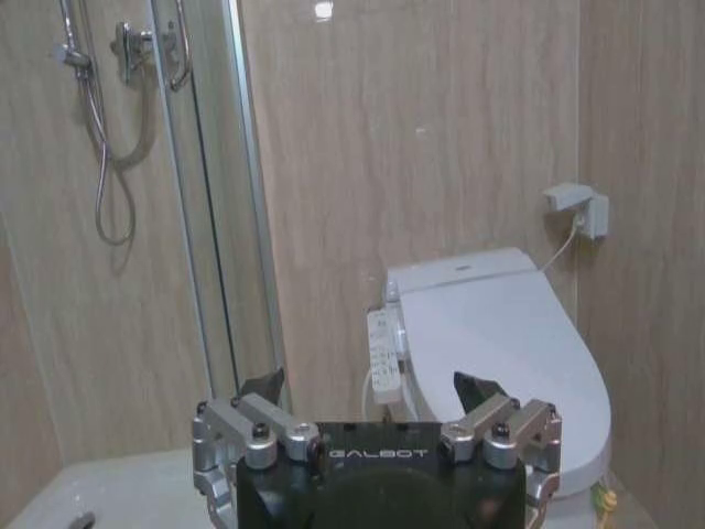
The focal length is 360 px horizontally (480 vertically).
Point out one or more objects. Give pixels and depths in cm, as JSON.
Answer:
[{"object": "lid", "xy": [501, 342], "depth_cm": 79.8}]

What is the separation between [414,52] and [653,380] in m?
0.972

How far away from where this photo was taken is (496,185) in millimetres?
1144

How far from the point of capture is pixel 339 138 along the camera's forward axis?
1.161 m

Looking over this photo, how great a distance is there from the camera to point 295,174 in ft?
3.866

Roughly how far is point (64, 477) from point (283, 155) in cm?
109.4

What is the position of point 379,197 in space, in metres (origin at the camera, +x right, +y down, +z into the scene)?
(0.085, -0.175, 1.182)

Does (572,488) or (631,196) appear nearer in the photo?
(572,488)

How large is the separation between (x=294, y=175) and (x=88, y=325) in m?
0.774

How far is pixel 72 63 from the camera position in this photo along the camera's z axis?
1026mm

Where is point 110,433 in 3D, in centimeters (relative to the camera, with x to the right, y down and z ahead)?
(-82.1, 41.9, 121.2)

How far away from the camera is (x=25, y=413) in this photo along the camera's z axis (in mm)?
1149

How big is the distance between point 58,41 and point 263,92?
2.006 feet

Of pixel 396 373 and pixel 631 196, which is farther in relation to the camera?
pixel 631 196

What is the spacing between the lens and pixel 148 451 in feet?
4.014

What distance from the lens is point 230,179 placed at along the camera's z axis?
1077 mm

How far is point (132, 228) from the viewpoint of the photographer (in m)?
1.149

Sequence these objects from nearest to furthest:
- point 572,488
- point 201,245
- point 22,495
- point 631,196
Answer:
point 572,488, point 201,245, point 631,196, point 22,495
